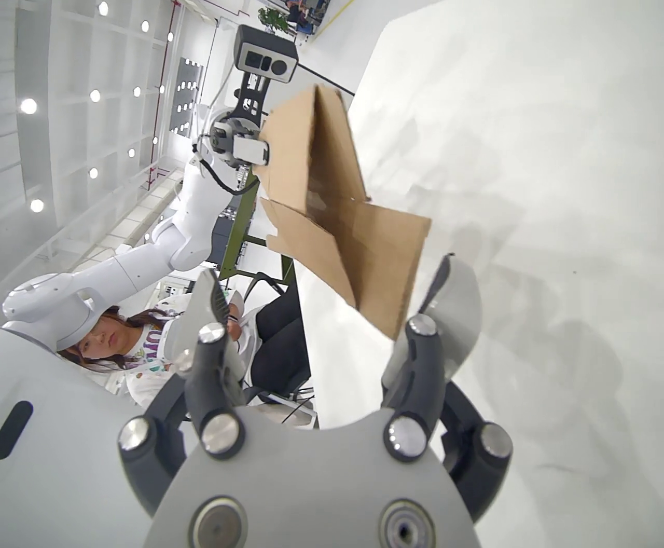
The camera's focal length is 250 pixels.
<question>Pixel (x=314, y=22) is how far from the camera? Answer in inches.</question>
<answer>around 155.3 in</answer>
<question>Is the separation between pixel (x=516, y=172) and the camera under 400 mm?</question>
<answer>yes</answer>
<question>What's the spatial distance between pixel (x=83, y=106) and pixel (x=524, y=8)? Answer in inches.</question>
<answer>around 253.9 in</answer>
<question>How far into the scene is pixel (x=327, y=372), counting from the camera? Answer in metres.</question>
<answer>around 0.412 m</answer>
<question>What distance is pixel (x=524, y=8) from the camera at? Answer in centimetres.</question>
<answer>around 20.3 cm</answer>
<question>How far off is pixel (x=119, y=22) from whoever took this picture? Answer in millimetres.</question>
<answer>around 4031 mm</answer>
